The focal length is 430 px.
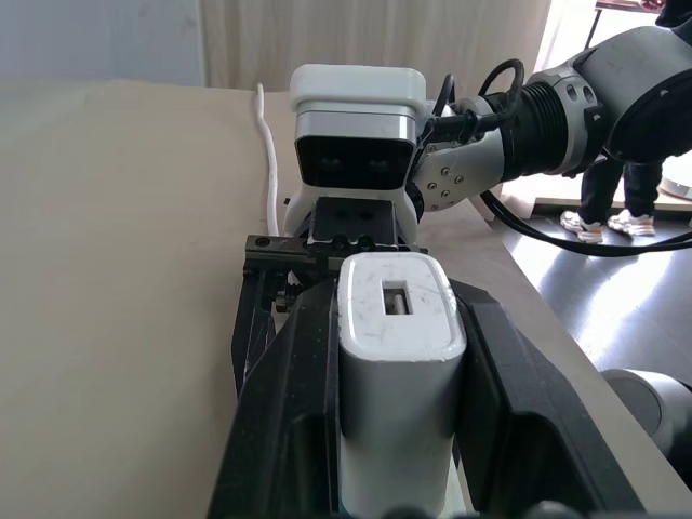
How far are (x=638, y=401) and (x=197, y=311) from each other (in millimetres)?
339

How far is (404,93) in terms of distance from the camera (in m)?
0.14

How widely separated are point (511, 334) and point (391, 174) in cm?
10.8

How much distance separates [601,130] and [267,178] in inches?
10.05

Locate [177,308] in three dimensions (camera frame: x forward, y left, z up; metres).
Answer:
(0.227, 0.089, -0.026)

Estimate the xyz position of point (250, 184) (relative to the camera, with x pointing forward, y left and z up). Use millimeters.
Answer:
(367, 82, 65)

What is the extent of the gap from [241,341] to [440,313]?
105mm

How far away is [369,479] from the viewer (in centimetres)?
8.2

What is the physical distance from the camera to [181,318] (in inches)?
8.70

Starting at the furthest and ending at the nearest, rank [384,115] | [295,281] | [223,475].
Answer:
1. [295,281]
2. [384,115]
3. [223,475]

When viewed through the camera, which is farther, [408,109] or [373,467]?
[408,109]

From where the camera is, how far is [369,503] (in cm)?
8.5

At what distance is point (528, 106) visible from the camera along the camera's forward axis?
0.838 ft

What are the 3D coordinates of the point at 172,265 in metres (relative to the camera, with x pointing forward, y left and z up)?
(0.258, 0.105, -0.003)

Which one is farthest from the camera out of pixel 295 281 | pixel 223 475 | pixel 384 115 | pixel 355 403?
pixel 295 281

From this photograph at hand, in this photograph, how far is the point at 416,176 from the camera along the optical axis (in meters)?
0.26

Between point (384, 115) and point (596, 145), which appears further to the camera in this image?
point (596, 145)

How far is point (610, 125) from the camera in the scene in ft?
0.83

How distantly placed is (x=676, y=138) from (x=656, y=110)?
0.03 meters

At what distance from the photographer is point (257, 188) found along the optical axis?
0.36 m

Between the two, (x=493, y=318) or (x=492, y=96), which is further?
(x=492, y=96)

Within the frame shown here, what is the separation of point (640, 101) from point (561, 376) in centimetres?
24.5

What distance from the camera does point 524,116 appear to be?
0.835ft
